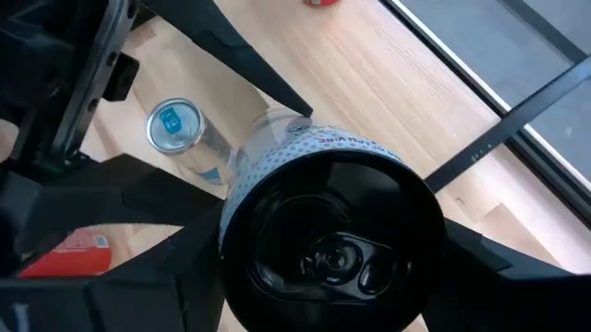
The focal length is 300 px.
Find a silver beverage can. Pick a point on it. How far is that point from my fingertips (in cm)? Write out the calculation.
Where the fingertips would meet: pixel (322, 214), depth ≈ 10.9 cm
Silver beverage can: pixel (183, 135), depth ≈ 26.3 cm
Ahead = object depth - fingertip depth = 26.3 - 10.9 = 15.4 cm
Right of the fingertips ≈ -10.8 cm
Down from the fingertips ≈ -4.3 cm
Total distance = sqrt(ahead^2 + right^2 + down^2) = sqrt(15.4^2 + (-10.8)^2 + (-4.3)^2) = 19.3 cm
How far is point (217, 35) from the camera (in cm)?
10.9
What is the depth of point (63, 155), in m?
0.118
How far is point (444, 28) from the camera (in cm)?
137.7
